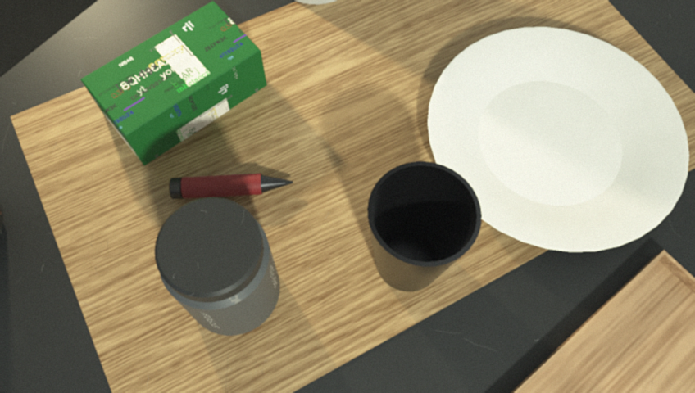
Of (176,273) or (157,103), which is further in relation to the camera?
(157,103)

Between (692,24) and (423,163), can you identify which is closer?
(423,163)

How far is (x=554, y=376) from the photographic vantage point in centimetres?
42.0

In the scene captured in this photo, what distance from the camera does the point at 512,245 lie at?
1.515ft

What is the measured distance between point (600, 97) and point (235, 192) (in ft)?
1.05

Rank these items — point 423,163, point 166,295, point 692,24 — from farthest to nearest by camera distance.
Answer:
point 692,24 → point 166,295 → point 423,163

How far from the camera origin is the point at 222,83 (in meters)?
0.47

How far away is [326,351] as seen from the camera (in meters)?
0.43

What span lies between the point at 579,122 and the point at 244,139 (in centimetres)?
28.3

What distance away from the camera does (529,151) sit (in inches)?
19.37

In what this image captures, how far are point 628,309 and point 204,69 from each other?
370mm

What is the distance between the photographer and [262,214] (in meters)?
0.47

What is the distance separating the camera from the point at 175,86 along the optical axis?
458 mm

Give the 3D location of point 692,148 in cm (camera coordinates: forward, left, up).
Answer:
(50.0, -29.1, 4.0)

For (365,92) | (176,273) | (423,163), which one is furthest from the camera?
(365,92)

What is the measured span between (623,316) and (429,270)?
0.573ft

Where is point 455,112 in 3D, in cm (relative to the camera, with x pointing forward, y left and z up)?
(49.6, -9.0, 7.0)

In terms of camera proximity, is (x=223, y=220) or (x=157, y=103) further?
(x=157, y=103)

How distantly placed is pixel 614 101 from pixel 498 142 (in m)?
0.11

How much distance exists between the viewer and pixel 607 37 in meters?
0.55

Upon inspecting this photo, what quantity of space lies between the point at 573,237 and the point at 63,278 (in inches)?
15.13

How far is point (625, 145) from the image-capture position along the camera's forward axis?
495 millimetres

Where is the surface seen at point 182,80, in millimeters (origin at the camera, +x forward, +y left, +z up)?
(461, 128, 90)
